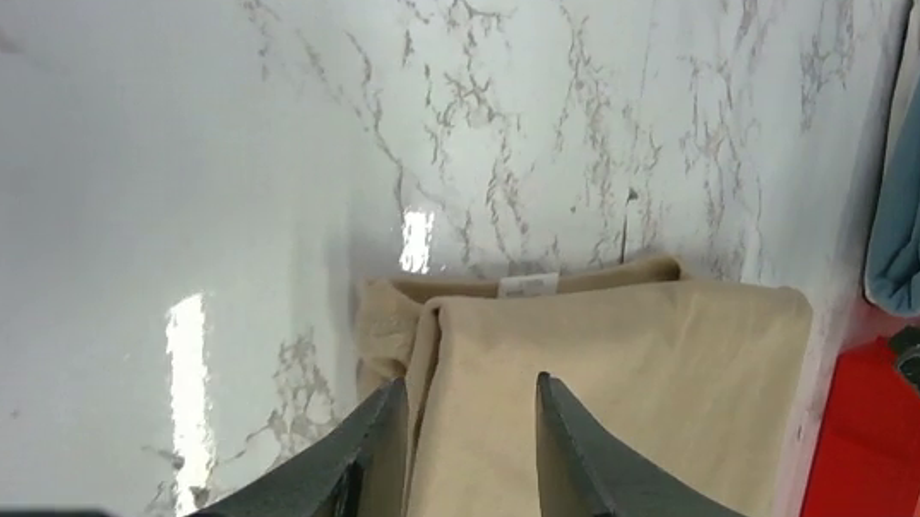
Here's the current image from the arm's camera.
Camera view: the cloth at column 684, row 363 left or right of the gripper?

right

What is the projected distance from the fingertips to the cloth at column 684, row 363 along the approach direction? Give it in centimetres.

~8.9 centimetres

